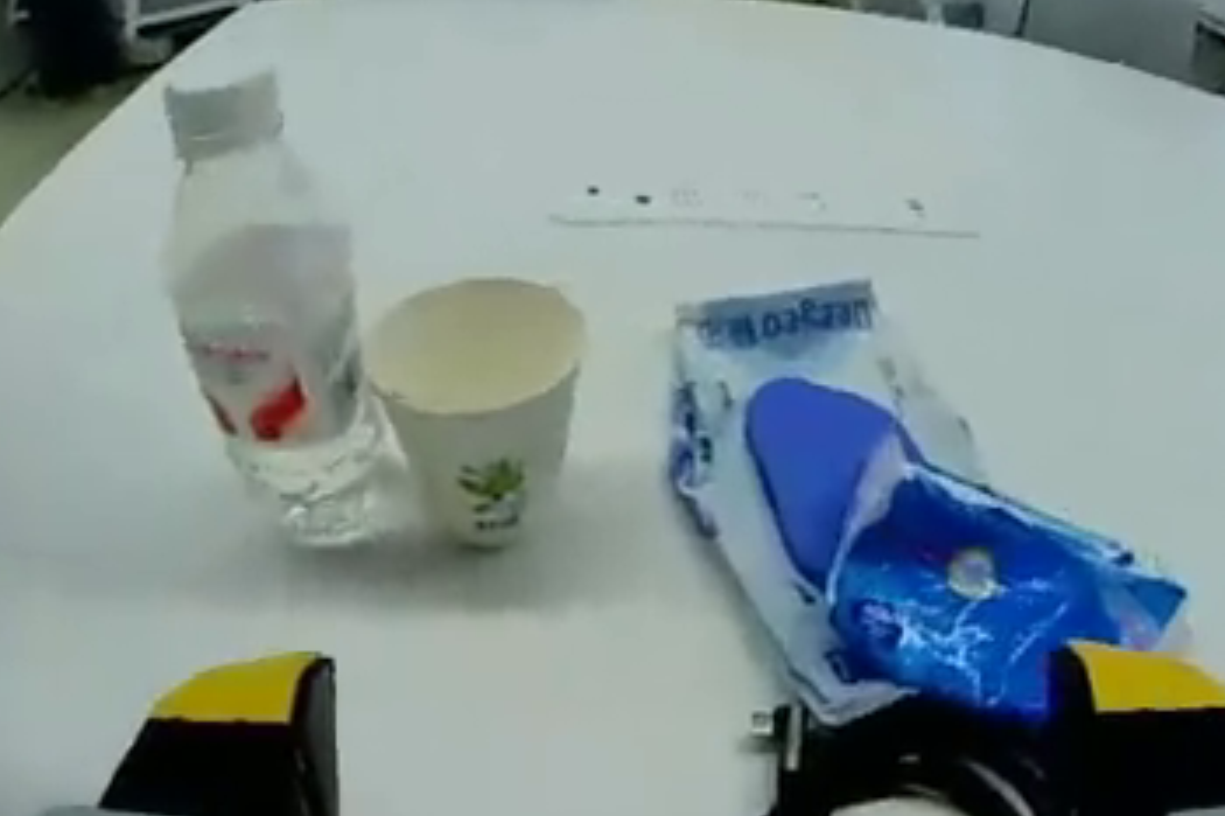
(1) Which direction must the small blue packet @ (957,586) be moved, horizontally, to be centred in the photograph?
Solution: Left
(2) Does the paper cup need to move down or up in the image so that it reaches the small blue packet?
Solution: Down
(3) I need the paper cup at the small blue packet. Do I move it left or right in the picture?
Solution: Right
